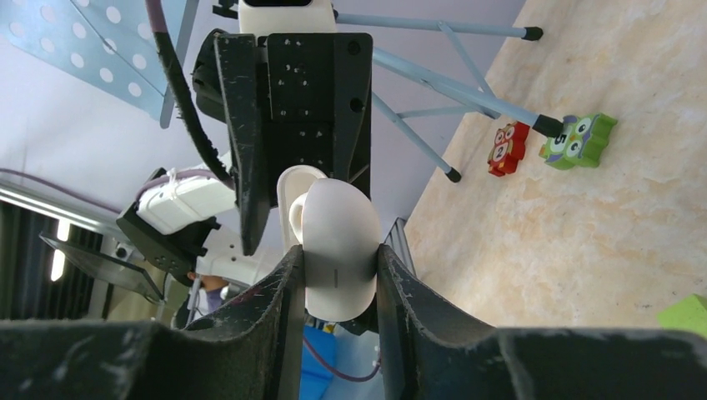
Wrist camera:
The distance separating the green cube at 684,317 from the fingertips is 203mm.
